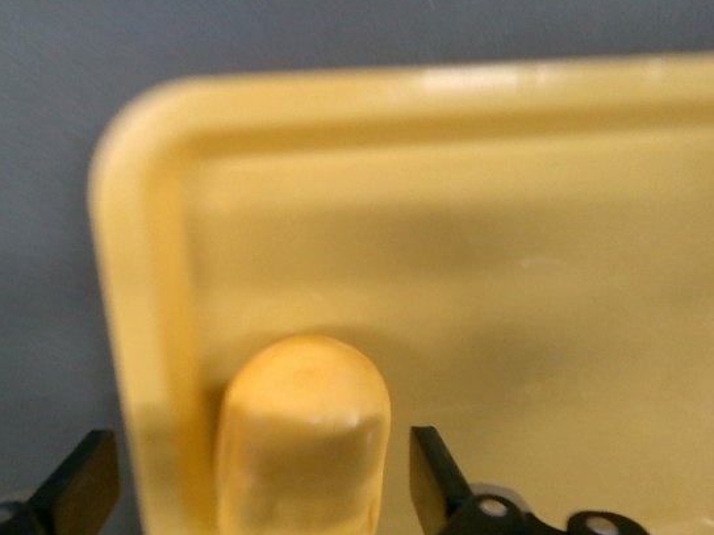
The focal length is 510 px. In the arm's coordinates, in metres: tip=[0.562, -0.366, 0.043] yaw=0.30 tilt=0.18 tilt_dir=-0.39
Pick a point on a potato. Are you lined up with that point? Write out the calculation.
Potato: at (303, 462)
Where the gripper would land: (264, 453)
Error right in the image ~ 0.014 m
Error up in the image ~ -0.003 m
Image right, in the arm's axes = (cos(yaw), sin(yaw)) = (cos(0.30), sin(0.30)) = (0.955, 0.296)
Image up, in the arm's axes = (-sin(yaw), cos(yaw)) = (-0.296, 0.955)
Move = error right * image right + error up * image up = 0.014 * (0.955, 0.296) + (-0.003) * (-0.296, 0.955) = (0.014, 0.001) m
Goal = tip + move = (0.562, -0.366) + (0.014, 0.001) = (0.576, -0.365) m
Length of the move = sqrt(0.014**2 + 0.001**2) = 0.014 m
Lined up (within 0.02 m)? 0.014 < 0.02, so yes
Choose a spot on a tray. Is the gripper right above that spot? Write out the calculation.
Tray: at (464, 251)
Where the gripper would land: (264, 453)
Error right in the image ~ 0.087 m
Error up in the image ~ 0.058 m
Image right, in the arm's axes = (cos(yaw), sin(yaw)) = (cos(0.30), sin(0.30)) = (0.955, 0.296)
Image up, in the arm's axes = (-sin(yaw), cos(yaw)) = (-0.296, 0.955)
Move = error right * image right + error up * image up = 0.087 * (0.955, 0.296) + 0.058 * (-0.296, 0.955) = (0.066, 0.081) m
Goal = tip + move = (0.562, -0.366) + (0.066, 0.081) = (0.628, -0.285) m
Length of the move = sqrt(0.066**2 + 0.081**2) = 0.104 m
Lined up (within 0.02 m)? 0.104 >= 0.02, so no
